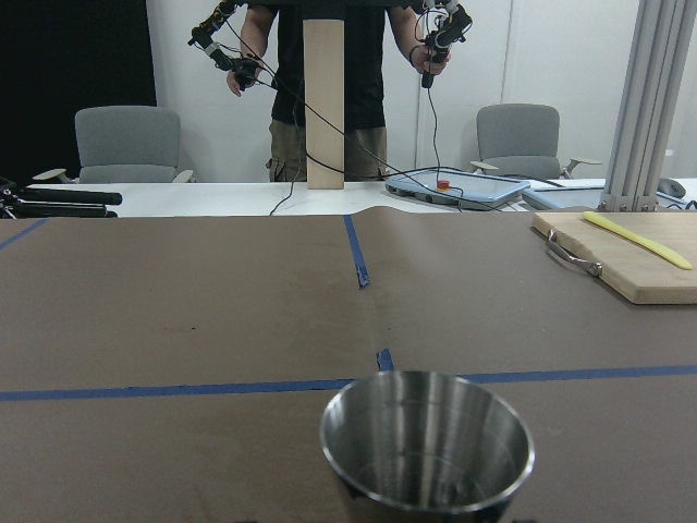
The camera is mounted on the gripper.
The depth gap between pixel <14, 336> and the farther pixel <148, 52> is one hundred eighty-one centimetres.
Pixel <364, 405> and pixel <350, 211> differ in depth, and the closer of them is pixel <364, 405>.
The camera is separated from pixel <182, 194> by one hundred twenty-three centimetres.
